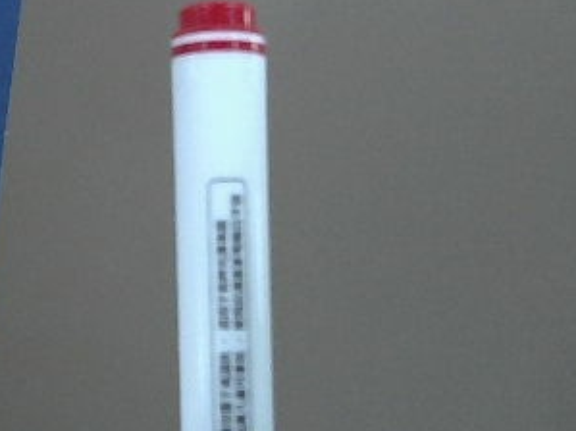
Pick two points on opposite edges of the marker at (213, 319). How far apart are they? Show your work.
Actual span ≈ 1.3 cm
Endpoints: (179, 320), (268, 318)
Span in the image = √((268 - 179)² + (320 - 318)²) = 89 px
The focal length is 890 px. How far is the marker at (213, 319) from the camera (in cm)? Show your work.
Distance = focal length × actual span / span in the image = 890 × 1.3 / 89 = 13.0 cm
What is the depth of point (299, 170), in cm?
32.4
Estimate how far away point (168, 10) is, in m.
0.320
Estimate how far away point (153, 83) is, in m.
0.319
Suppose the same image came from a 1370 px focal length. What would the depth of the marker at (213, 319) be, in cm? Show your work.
Distance = focal length × actual span / span in the image = 1370 × 1.3 / 89 = 20.0 cm
